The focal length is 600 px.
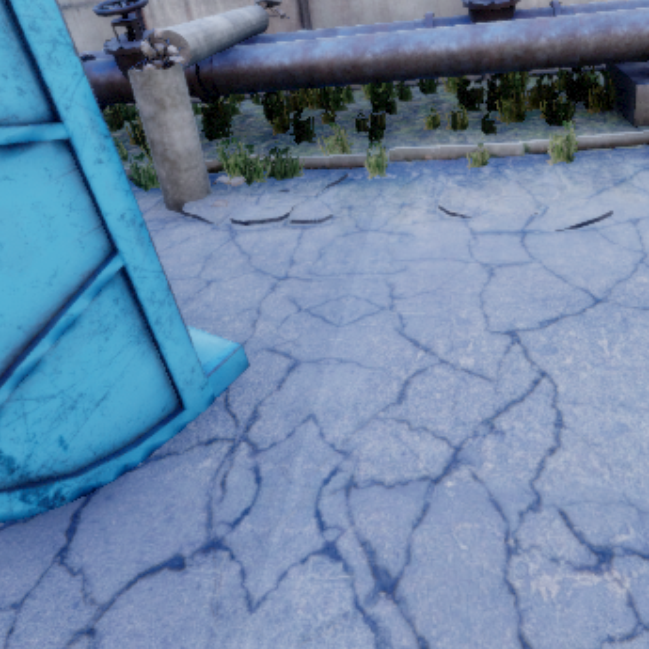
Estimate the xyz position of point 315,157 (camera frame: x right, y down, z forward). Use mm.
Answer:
(-100, -1923, 6680)

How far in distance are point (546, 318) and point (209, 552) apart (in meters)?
2.33

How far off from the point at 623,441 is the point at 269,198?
4.28m

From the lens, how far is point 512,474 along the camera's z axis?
9.46ft

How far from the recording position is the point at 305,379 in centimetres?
371

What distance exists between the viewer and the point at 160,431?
341 cm

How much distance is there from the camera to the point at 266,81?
7052 millimetres

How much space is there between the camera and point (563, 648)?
226 cm

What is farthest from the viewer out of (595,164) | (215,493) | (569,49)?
(569,49)

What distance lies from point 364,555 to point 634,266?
111 inches

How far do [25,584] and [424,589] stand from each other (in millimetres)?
1689

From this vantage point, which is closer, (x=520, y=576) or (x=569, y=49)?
(x=520, y=576)

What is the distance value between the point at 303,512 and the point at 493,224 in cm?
303

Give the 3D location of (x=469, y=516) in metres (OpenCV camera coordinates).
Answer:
(0.64, 0.81, 2.75)

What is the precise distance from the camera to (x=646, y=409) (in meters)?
3.05

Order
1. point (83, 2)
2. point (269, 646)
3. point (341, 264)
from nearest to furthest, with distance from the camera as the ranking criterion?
point (269, 646) < point (341, 264) < point (83, 2)

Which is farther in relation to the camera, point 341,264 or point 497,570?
point 341,264

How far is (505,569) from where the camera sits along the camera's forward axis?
2534 millimetres

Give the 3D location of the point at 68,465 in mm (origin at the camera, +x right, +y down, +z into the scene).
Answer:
(-1161, 615, 3068)

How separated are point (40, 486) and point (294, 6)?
860 centimetres

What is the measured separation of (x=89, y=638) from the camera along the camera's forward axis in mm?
2657

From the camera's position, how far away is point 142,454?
3.35 m
